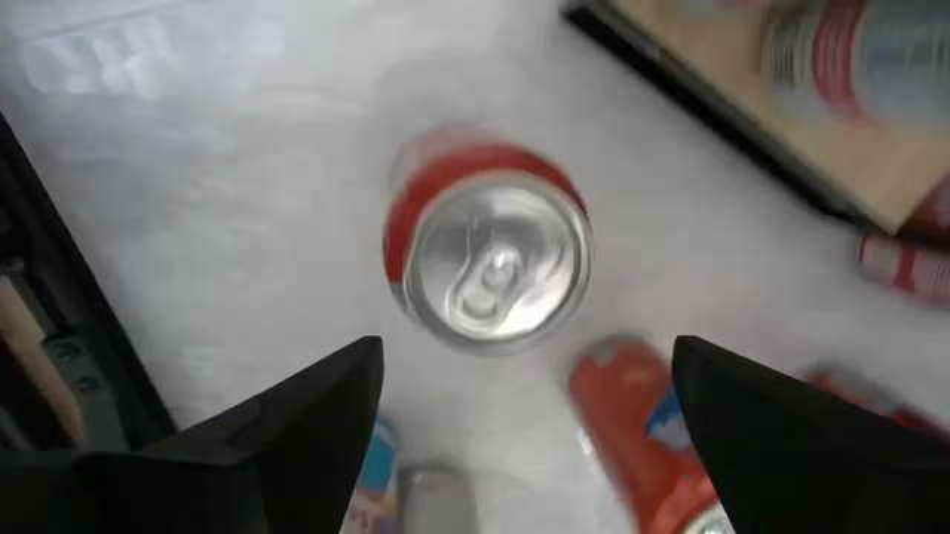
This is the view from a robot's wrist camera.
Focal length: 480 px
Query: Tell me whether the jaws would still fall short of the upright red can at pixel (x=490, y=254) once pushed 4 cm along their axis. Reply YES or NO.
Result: NO
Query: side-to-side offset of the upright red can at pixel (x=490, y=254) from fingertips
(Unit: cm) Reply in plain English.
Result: From here, 0.7 cm to the left.
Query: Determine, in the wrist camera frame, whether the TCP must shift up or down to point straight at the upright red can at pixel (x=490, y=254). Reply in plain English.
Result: Camera frame says up.
